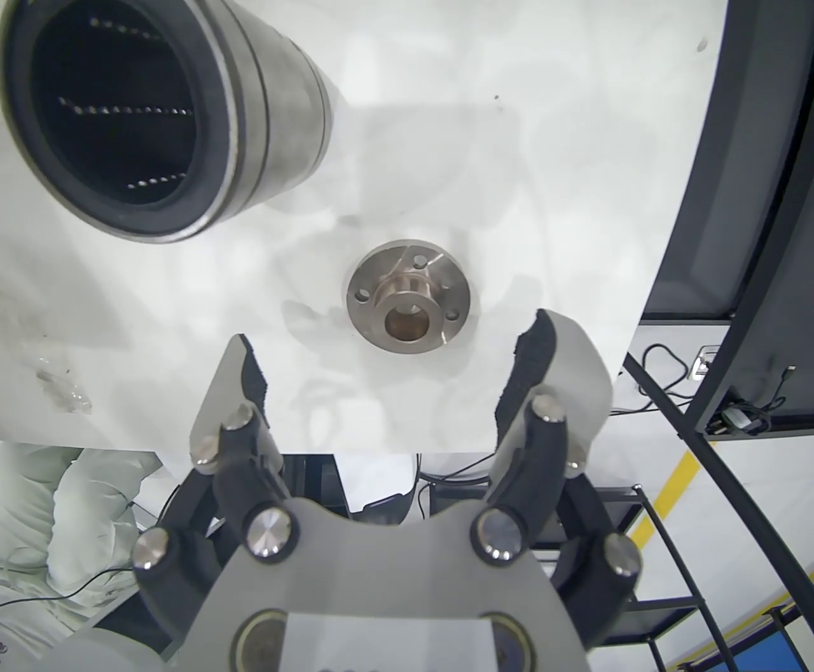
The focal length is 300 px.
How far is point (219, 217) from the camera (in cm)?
6.4
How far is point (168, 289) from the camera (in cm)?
15.2
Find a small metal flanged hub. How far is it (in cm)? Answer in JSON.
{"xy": [408, 293], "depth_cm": 12.7}
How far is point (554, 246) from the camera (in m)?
0.126
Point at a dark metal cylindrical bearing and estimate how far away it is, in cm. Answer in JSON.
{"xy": [159, 119], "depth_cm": 8.3}
